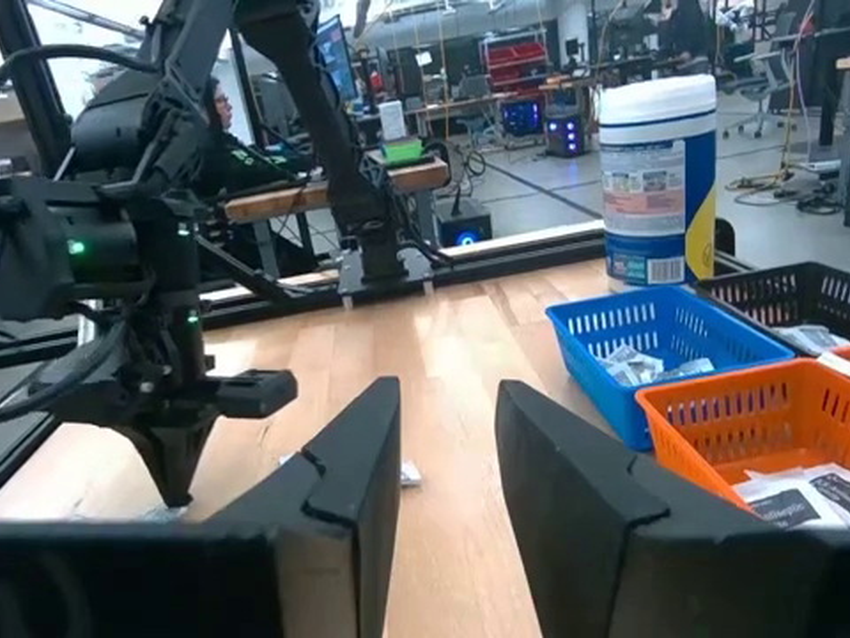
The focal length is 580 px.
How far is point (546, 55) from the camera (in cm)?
431.2
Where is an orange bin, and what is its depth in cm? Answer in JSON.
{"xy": [776, 417], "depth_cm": 36.3}
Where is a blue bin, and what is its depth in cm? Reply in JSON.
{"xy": [657, 319], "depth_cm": 50.4}
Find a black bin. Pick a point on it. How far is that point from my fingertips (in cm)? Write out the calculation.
Where the fingertips would meet: at (452, 419), depth ~ 10.9 cm
Black bin: at (804, 293), depth ~ 50.4 cm
Ahead = object depth - fingertip depth = 50.4 - 10.9 = 39.5 cm
Right of the fingertips ~ 35.1 cm
Down from the fingertips ~ -4.3 cm
Distance = sqrt(ahead**2 + right**2 + down**2) = sqrt(39.5**2 + 35.1**2 + (-4.3)**2) = 53.0 cm
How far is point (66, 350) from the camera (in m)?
0.74
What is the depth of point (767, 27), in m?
3.86
